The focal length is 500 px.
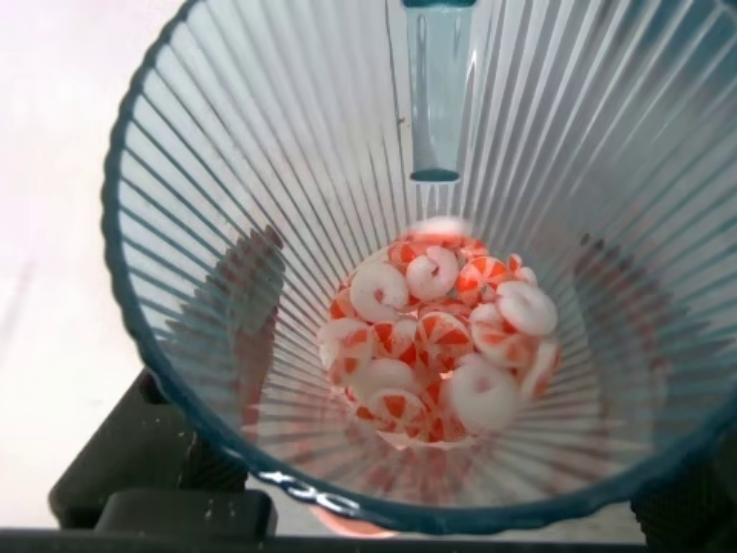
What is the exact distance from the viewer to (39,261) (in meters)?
0.296

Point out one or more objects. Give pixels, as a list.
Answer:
- solid (435, 352)
- cup (284, 231)

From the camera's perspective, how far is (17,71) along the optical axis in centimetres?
32.2

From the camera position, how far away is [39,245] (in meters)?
0.297

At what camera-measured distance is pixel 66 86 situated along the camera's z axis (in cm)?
31.0

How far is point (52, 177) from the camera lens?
303mm

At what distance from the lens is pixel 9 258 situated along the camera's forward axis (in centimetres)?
30.1

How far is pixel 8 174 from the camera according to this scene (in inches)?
12.26

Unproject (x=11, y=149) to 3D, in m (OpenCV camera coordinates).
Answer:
(-0.223, -0.079, 0.314)

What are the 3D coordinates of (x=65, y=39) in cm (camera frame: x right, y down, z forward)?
(-19.2, -15.0, 31.6)

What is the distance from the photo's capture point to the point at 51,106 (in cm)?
31.1
